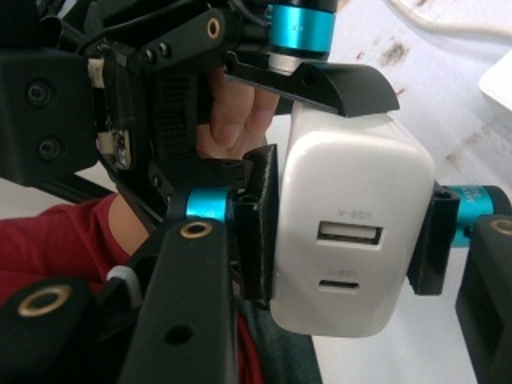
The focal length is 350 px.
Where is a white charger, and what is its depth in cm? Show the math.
Location: (357, 184)
Edges: (279, 215), (418, 233)
Apparent size = sqrt((418 - 279)^2 + (233 - 215)^2) = 140 px
Actual size ≈ 3.0 cm
Depth = focal length * actual size / apparent size = 350 * 3.0 / 140 = 7.5 cm
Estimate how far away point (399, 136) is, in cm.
6.7
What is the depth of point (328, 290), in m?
0.084
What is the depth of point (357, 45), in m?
0.377
